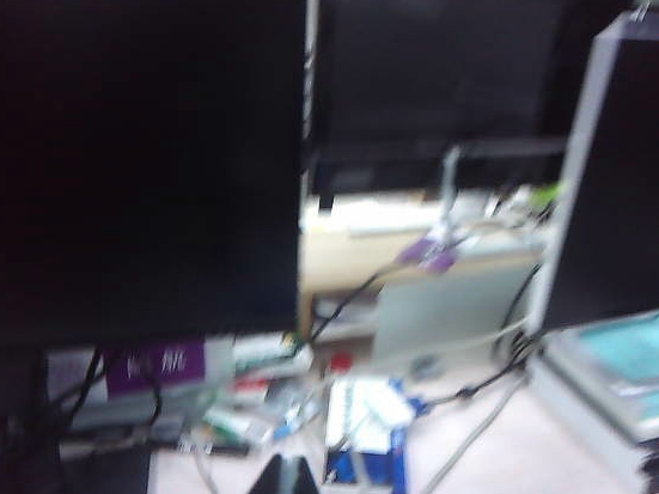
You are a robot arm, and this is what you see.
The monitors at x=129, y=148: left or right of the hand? Left.
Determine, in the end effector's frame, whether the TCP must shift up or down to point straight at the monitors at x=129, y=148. Down.
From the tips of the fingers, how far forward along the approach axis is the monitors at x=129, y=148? Approx. 29.0 cm.
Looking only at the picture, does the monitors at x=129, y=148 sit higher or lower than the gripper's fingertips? Higher.
